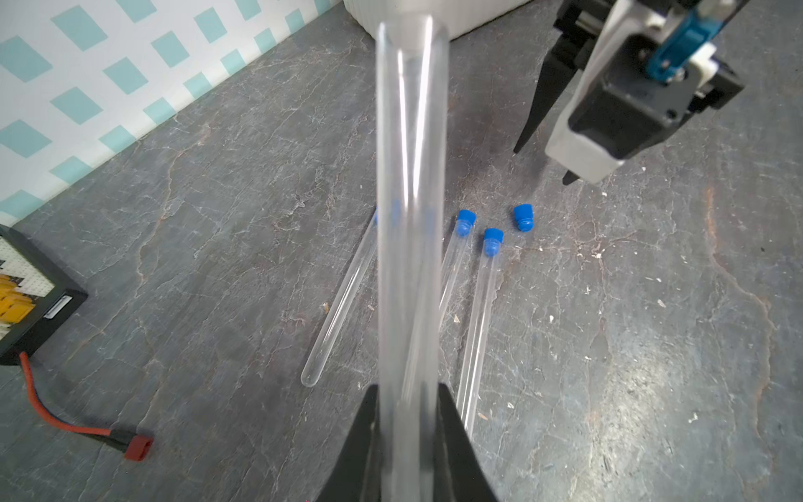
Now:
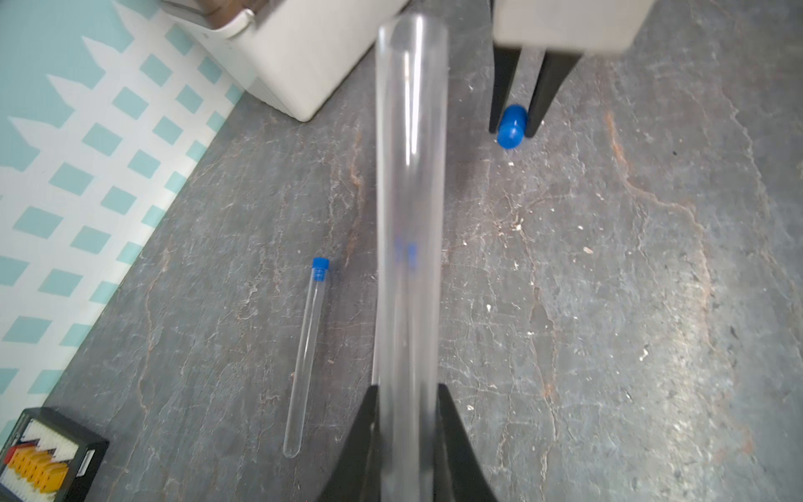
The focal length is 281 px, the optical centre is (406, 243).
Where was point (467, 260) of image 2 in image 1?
[539, 265]
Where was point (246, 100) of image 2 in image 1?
[337, 13]
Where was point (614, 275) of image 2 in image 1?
[681, 336]
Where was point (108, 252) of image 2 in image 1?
[138, 98]
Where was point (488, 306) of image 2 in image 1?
[551, 317]
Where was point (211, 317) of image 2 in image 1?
[244, 213]
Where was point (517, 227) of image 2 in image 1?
[597, 255]
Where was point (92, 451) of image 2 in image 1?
[68, 297]
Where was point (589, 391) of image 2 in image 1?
[633, 432]
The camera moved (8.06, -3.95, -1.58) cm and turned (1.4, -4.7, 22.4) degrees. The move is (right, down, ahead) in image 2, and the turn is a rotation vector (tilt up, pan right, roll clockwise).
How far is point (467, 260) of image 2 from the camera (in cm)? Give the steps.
Same point in image 1: (539, 265)
Lens distortion: small
With the camera's turn undone = (539, 265) rotated by (-1.4, 4.7, -22.4) degrees = (567, 214)
Parallax in x = 567 − 467 = 100 px
Pixels from centre = 567 − 406 = 161 px
Depth = (focal length × move right − pixels from centre × move ahead) / parallax = (281 × 8.06 − 161 × (-1.58)) / 100 = (2264.86 − (-254.38)) / 100 = 2519.24 / 100 = 25.2 cm
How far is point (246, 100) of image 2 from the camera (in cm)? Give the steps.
Same point in image 1: (337, 13)
Lens distortion: small, but non-square pixels can throw off triangulation
Estimated depth ≈ 47.5 cm
